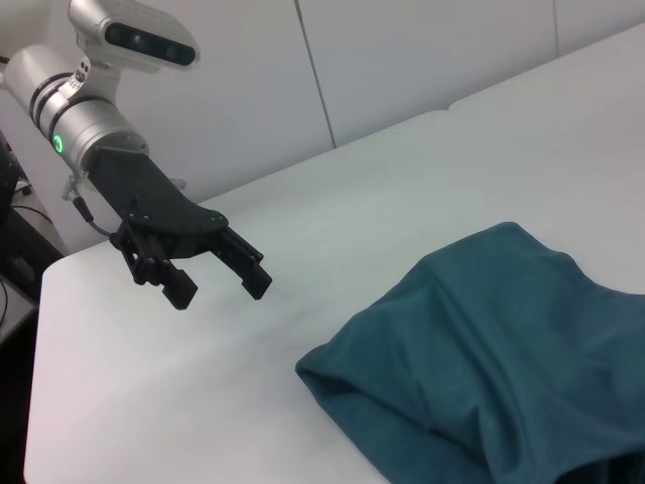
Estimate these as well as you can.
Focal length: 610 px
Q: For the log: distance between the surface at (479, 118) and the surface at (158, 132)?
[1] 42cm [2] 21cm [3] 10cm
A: 1
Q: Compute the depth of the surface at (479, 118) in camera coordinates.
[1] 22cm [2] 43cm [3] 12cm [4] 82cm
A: 4
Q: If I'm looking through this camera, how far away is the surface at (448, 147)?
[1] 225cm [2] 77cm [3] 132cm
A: 2
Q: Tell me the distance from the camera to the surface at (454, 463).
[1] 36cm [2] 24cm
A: 1
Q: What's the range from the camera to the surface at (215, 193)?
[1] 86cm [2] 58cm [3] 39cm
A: 1
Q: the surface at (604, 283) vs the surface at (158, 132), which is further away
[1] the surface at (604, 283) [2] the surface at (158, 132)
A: 2
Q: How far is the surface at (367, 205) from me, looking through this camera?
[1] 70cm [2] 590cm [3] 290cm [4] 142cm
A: 1
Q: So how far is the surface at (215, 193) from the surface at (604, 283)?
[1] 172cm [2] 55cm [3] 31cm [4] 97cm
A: 2
